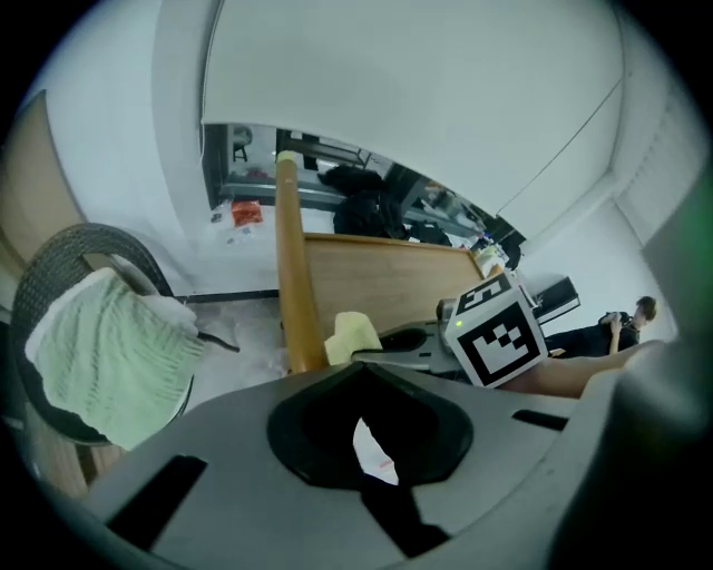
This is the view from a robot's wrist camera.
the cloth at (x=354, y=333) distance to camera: 200 mm.
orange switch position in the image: Not found.
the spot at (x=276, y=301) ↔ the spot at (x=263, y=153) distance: 1860 mm.
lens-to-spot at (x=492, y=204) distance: 944 mm.
